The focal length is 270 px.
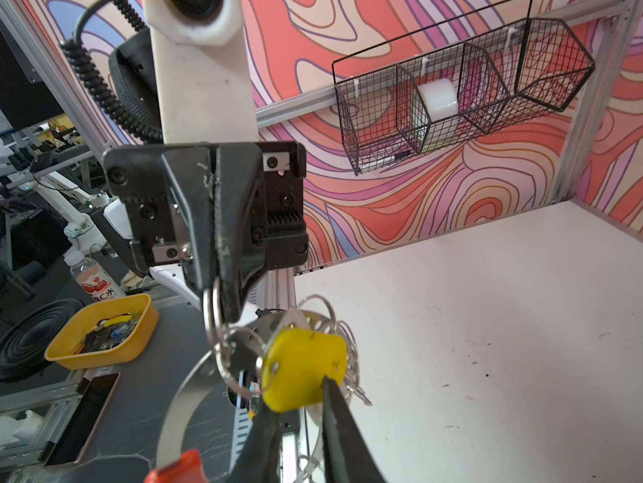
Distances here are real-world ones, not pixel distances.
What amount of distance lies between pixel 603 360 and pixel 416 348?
0.857ft

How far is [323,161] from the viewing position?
2.080ft

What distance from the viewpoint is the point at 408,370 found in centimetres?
49.0

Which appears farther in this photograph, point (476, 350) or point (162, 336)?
point (162, 336)

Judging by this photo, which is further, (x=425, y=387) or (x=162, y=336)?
(x=162, y=336)

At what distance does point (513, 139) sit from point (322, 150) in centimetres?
45.9

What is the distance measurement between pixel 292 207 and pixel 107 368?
714mm

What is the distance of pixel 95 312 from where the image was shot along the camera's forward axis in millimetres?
692

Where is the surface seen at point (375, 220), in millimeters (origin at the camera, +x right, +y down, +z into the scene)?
(143, -53, 753)

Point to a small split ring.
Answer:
[214,309]

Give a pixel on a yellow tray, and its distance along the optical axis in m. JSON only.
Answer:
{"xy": [103, 331], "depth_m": 0.670}

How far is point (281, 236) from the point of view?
0.521 ft

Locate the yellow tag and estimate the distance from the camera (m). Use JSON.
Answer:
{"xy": [303, 367], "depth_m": 0.085}

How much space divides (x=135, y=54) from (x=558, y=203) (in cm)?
90.5

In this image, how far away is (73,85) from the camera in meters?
0.468

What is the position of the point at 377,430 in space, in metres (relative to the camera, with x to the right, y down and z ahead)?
(0.085, 0.275, 0.431)

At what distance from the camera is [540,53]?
0.565 metres

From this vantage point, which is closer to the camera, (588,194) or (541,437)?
(541,437)

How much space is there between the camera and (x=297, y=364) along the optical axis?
84 mm

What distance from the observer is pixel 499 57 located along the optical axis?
558mm
